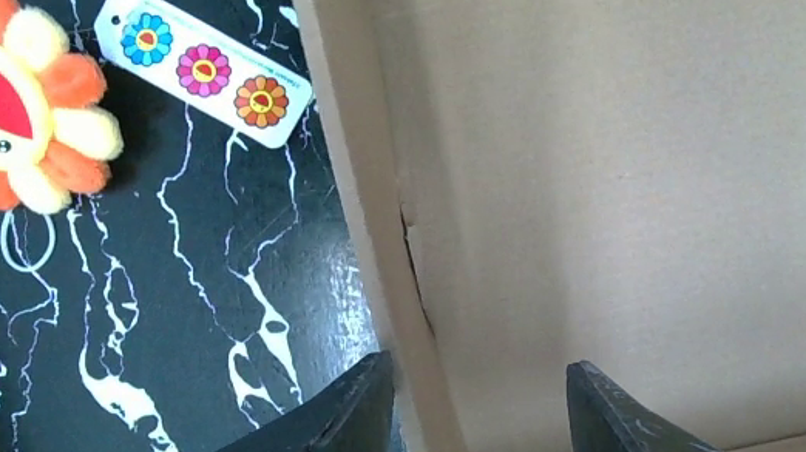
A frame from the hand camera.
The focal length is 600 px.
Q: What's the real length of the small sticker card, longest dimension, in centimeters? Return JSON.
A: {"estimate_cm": 7.5}
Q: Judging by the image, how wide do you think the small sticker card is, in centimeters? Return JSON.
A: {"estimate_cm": 2.6}
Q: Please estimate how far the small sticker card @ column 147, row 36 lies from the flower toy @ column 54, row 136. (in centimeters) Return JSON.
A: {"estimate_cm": 4.5}
